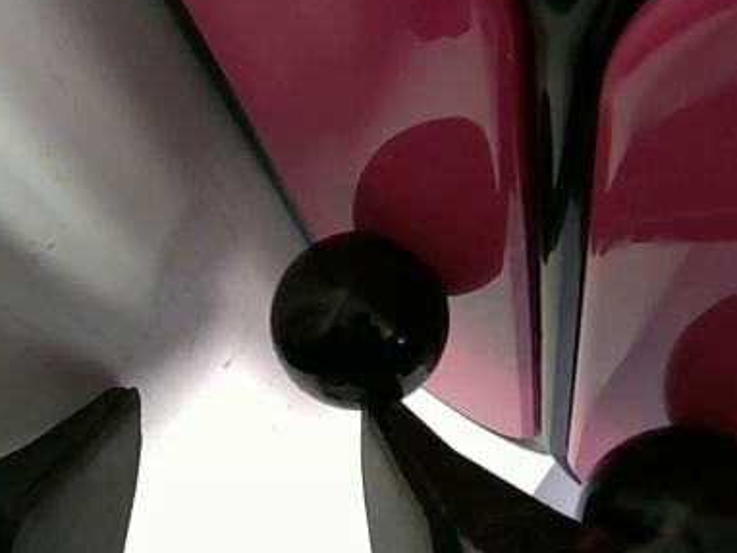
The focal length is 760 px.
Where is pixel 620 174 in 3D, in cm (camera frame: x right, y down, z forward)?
(2.4, -1.0, 7.7)

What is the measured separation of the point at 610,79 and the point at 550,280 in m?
0.047

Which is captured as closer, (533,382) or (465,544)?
(465,544)

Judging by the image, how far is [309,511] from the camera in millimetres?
269

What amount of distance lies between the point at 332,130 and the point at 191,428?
0.312 ft

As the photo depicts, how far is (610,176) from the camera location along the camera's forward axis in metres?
0.078

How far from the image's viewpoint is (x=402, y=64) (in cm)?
8.5

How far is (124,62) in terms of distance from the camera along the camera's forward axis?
109mm

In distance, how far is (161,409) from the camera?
160 millimetres

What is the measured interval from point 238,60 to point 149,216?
0.037 meters

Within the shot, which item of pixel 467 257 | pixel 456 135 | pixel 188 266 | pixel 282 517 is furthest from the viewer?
pixel 282 517

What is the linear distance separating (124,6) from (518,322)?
0.077m

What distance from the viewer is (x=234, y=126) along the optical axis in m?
0.136

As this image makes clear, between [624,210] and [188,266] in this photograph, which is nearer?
[624,210]

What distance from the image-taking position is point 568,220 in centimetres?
9.7

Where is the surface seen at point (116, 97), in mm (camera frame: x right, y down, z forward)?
(-38, -27, 111)

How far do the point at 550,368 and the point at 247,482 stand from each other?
0.111 m

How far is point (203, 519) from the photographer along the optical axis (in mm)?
201

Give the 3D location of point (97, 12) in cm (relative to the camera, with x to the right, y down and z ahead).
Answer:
(-3.7, -3.6, 10.1)

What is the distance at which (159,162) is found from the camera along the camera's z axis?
0.408 feet

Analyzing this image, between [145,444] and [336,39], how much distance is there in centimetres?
10.7

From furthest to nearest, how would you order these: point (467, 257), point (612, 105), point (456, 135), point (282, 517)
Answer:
point (282, 517) → point (467, 257) → point (456, 135) → point (612, 105)

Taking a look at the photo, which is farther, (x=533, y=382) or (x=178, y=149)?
(x=533, y=382)
